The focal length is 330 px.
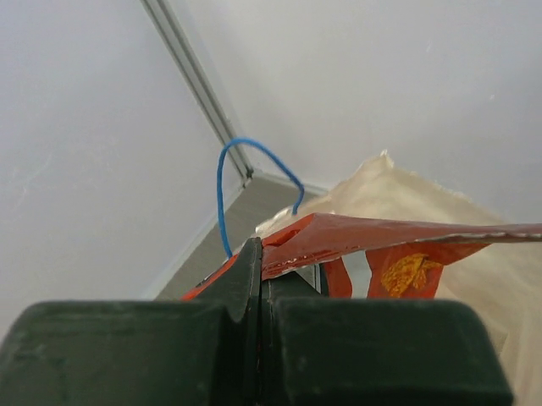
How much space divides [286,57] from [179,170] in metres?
0.318

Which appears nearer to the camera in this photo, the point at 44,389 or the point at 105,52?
the point at 44,389

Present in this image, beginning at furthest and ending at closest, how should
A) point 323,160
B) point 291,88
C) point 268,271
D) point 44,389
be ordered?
1. point 323,160
2. point 291,88
3. point 268,271
4. point 44,389

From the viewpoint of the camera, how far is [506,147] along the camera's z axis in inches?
15.39

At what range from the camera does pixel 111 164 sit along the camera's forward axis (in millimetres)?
568

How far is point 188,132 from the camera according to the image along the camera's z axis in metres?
0.667

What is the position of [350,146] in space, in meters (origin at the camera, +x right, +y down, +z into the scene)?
(0.137, -0.098, 0.545)

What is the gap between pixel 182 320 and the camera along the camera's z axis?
0.107 ft

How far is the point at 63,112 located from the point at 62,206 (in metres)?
0.146

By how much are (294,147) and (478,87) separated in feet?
1.085

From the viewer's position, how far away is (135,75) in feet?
1.826

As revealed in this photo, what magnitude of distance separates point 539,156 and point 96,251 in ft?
2.181

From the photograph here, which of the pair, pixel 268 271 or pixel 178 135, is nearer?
pixel 268 271

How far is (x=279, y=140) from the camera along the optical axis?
2.130ft

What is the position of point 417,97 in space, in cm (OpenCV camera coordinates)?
(18.7, -13.6, 41.0)

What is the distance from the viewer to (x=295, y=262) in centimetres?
10.4

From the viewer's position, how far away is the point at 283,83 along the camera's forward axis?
52.4 centimetres

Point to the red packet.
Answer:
[398,237]
